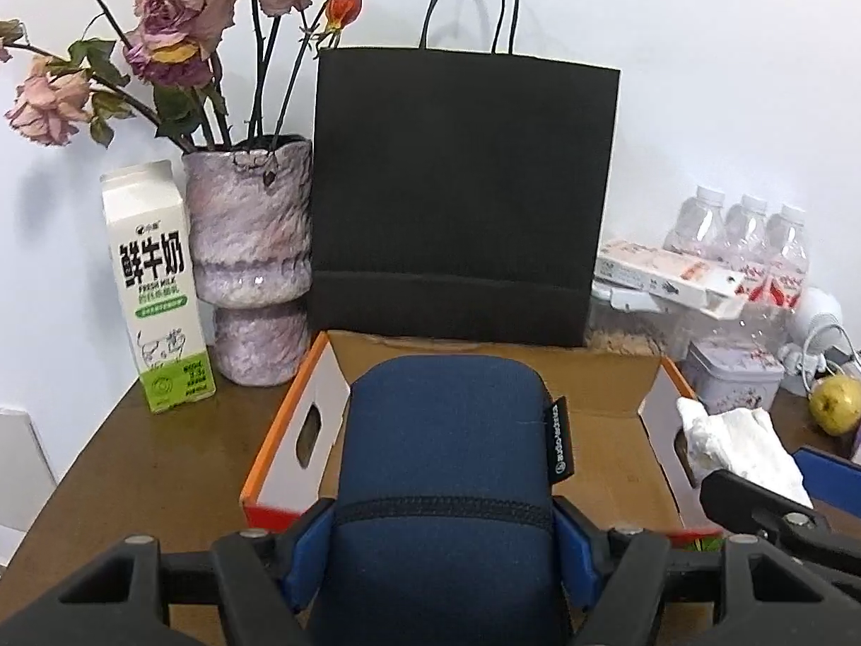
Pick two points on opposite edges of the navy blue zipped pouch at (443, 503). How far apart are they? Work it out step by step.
Real span ≈ 5.8 cm
Endpoints: (335, 504), (553, 503)
Span in the image = √((553 - 335)² + (504 - 503)²) = 218 px
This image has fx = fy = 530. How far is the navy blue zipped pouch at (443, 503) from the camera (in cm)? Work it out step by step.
Distance = focal length · real span / span in the image = 530 · 5.8 / 218 = 14.1 cm
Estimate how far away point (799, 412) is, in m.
0.528
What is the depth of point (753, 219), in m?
0.505
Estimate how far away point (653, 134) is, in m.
0.488
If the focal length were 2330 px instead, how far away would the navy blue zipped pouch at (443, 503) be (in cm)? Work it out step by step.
Distance = focal length · real span / span in the image = 2330 · 5.8 / 218 = 62.0 cm
